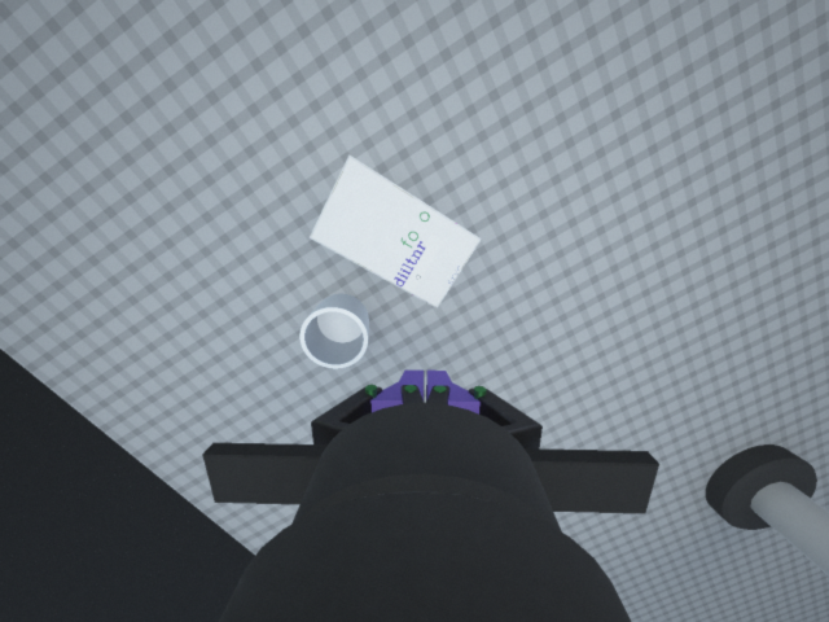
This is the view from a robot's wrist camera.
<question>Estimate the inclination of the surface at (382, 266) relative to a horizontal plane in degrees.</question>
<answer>1</answer>
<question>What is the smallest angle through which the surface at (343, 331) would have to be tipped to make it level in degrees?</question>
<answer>0</answer>
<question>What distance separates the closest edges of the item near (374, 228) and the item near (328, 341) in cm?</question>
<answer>3.8</answer>
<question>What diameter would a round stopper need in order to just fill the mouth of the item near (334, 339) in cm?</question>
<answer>3.6</answer>
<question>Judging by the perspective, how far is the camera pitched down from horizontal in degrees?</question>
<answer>70</answer>
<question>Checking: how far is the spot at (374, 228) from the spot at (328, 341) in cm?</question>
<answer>12.0</answer>
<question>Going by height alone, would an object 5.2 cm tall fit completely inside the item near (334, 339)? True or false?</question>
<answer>false</answer>
